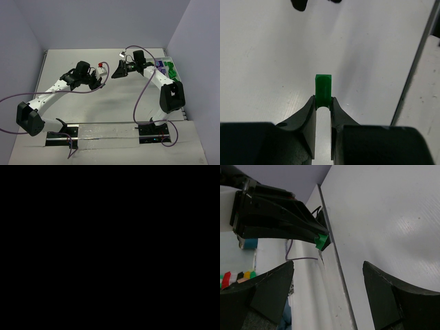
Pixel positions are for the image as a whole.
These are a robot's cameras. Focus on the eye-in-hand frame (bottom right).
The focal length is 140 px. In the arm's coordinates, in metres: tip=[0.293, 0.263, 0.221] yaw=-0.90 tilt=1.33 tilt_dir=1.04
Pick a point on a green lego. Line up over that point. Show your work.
Green lego: at (320, 241)
Going straight down, the gripper lands at: (421, 271)
Offset right in the picture ~ -0.050 m
Offset up in the picture ~ 0.041 m
Picture right, in the arm's axes = (cos(yaw), sin(yaw)) = (cos(-0.90), sin(-0.90)) = (0.622, -0.783)
Picture up, in the arm's axes = (-sin(yaw), cos(yaw)) = (0.783, 0.622)
Move = offset right * picture right + offset up * picture up = -0.050 * (0.622, -0.783) + 0.041 * (0.783, 0.622) = (0.001, 0.065) m
Goal = tip + move = (0.293, 0.263) + (0.001, 0.065) = (0.294, 0.328) m
Length of the move = sqrt(0.001**2 + 0.065**2) = 0.065 m
Lined up already (within 0.02 m)? 0.065 >= 0.02, so no
